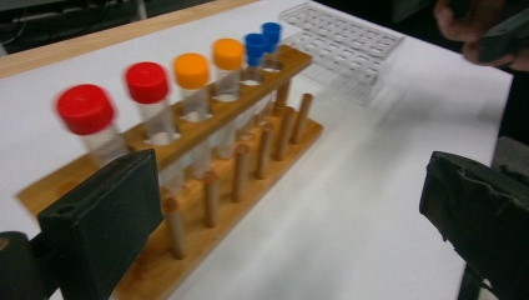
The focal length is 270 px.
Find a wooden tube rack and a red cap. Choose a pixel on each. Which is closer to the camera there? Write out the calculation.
Wooden tube rack: pixel (156, 273), depth ≈ 17.6 cm
Red cap: pixel (85, 109), depth ≈ 11.2 cm
Depths: 11.2 < 17.6
Closer: red cap
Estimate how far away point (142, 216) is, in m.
0.077
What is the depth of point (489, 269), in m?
0.065
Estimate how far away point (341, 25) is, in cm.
36.8
